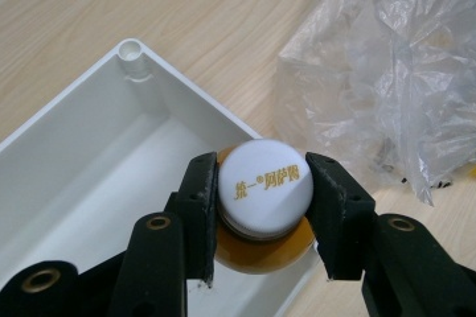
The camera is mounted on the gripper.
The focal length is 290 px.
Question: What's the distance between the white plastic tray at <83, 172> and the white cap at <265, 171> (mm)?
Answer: 217

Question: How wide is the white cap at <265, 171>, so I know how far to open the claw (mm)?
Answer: 30

